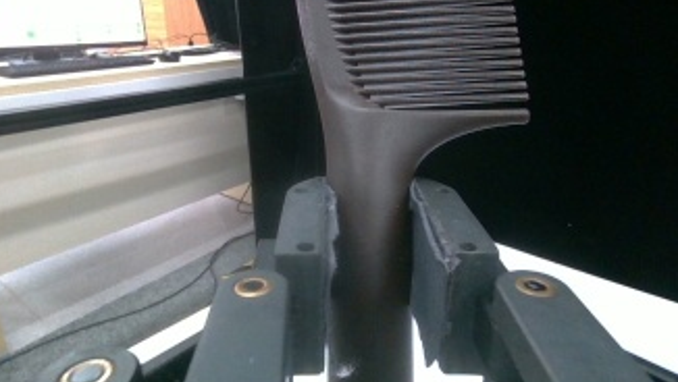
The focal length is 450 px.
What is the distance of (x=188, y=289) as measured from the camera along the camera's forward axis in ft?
4.967

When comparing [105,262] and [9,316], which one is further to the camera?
[105,262]

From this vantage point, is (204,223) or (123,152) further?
(204,223)

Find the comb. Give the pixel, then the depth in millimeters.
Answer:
(373, 171), 85 millimeters

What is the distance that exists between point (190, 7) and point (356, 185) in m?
2.112

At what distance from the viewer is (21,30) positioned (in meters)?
1.272

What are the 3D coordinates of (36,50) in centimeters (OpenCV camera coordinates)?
(-90.5, -42.0, 131.2)

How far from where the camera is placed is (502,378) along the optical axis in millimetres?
70

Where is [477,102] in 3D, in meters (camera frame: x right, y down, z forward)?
(0.027, -0.017, 0.088)

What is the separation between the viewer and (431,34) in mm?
91

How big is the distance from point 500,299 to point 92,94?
3.411ft

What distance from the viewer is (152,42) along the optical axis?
1757 millimetres

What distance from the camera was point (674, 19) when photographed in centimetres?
73.7

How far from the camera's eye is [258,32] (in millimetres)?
1151

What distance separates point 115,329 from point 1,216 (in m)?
0.444

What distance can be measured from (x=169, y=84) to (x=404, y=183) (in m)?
1.053

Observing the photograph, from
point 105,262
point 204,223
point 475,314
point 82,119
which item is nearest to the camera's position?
point 475,314

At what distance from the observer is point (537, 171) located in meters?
0.904
